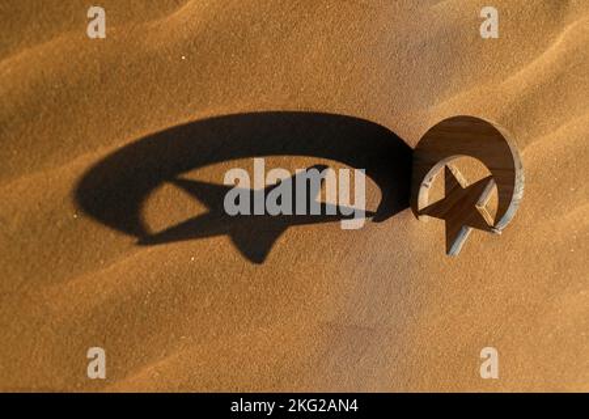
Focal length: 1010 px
Query: The carved wooden ornament at 456,186 less wide than 26 centimetres? (yes/no)
Result: yes
